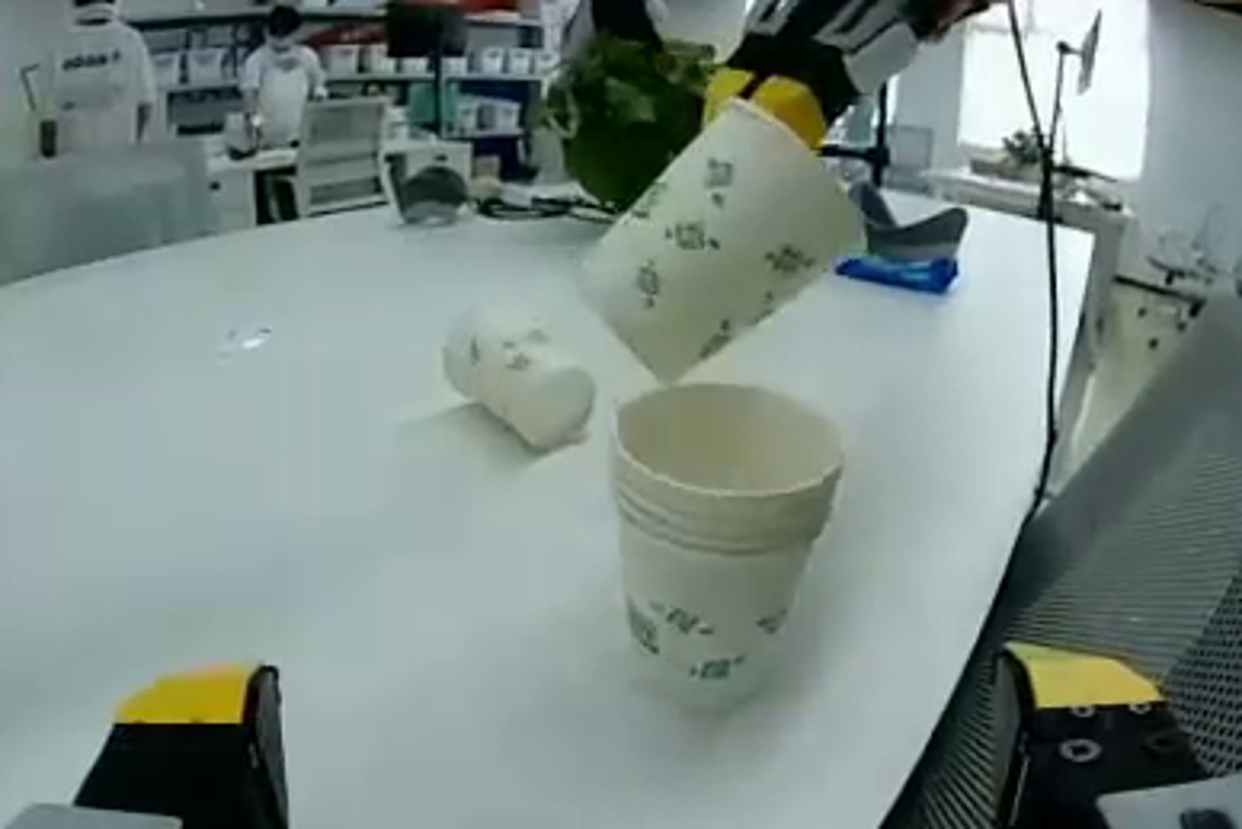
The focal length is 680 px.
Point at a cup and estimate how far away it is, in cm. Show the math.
Location: (741, 222)
Edge pixels: (626, 344), (814, 157)
Size in pixels = √((814 - 626)² + (344 - 157)²) = 265 px
Physical size ≈ 9.2 cm
Depth = focal length · physical size / size in pixels = 680 · 9.2 / 265 = 23.6 cm
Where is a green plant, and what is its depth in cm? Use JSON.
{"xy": [622, 110], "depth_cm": 82.2}
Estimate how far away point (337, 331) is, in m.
0.58
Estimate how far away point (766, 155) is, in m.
0.21
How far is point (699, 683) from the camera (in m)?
0.22
